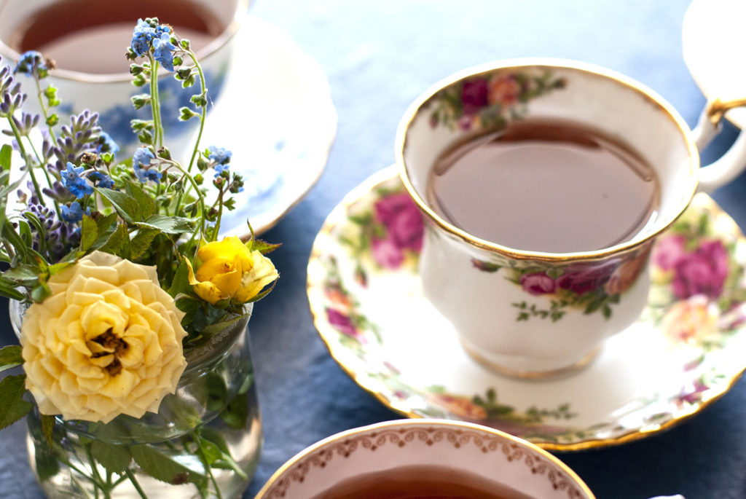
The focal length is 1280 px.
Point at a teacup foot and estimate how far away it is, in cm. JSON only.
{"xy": [531, 374], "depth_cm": 38.3}
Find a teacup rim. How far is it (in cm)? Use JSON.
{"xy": [545, 64], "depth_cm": 39.4}
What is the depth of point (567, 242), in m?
0.38
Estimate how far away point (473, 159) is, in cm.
40.2
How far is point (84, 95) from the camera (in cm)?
39.9
